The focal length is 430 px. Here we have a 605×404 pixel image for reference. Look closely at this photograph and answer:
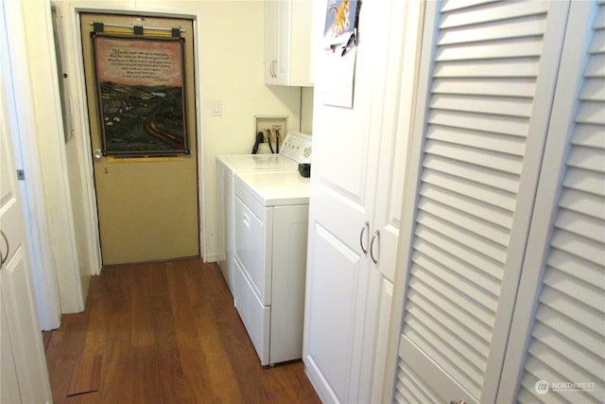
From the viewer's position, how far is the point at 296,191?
7.16 ft

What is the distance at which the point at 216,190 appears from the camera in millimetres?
3383

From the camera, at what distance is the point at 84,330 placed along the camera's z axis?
8.34 ft

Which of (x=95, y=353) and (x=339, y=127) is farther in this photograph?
(x=95, y=353)

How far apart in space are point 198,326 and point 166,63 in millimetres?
1907

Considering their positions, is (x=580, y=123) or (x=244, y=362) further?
(x=244, y=362)

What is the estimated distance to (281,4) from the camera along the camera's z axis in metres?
2.78

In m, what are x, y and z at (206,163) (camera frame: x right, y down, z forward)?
(-0.75, -0.30, 3.32)

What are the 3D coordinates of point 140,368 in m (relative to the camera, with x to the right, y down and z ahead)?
(-0.85, 0.87, 2.23)

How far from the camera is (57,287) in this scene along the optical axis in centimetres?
258

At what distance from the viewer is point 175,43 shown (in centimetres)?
314

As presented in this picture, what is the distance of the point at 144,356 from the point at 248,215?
0.95m

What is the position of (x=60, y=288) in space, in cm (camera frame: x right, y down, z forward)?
(-150, 53, 265)

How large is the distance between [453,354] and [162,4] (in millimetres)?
2990

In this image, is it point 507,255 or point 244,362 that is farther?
point 244,362

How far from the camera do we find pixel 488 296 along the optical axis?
74 cm

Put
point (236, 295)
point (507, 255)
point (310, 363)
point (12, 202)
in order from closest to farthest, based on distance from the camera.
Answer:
1. point (507, 255)
2. point (12, 202)
3. point (310, 363)
4. point (236, 295)

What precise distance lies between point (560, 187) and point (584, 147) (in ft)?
0.21

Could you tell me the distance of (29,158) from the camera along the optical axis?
2.32 meters

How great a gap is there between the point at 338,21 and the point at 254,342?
173 centimetres

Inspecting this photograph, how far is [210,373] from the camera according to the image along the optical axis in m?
2.21

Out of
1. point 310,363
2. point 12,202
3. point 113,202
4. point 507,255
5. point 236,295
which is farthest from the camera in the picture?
point 113,202

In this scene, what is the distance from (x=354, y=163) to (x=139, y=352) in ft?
5.54
